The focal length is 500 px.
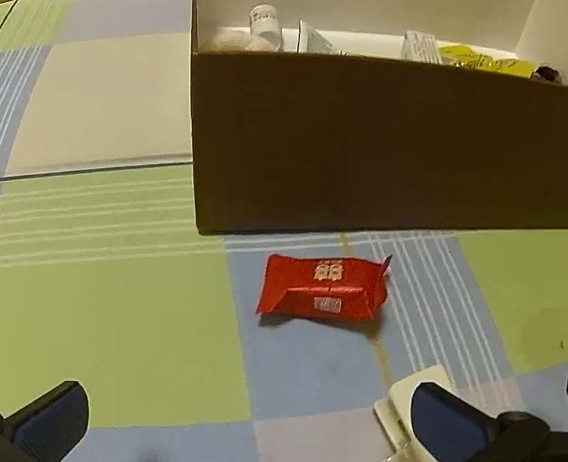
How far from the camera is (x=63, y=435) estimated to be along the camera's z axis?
0.12m

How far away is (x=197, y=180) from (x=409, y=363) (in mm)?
145

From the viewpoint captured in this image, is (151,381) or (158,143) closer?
(151,381)

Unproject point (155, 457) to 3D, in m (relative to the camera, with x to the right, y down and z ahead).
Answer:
(-0.057, 0.101, 0.202)

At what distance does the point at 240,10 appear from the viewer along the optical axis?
42.3 cm

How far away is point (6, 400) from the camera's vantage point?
0.21m

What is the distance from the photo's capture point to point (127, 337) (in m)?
0.24

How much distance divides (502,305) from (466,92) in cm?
13.1

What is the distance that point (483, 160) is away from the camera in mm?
261

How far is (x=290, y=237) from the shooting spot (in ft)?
0.96

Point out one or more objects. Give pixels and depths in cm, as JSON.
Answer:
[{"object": "brown box", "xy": [397, 154], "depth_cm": 25.2}]

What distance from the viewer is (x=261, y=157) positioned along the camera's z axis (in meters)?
0.24

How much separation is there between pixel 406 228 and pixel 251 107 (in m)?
0.14

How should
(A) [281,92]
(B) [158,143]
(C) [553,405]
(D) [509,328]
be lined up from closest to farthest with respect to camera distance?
1. (A) [281,92]
2. (C) [553,405]
3. (D) [509,328]
4. (B) [158,143]

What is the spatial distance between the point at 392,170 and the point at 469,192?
5.7 cm

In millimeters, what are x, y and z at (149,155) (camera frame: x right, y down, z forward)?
(-90, -52, 324)

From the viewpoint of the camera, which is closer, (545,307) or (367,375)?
(367,375)

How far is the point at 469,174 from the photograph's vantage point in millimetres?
270
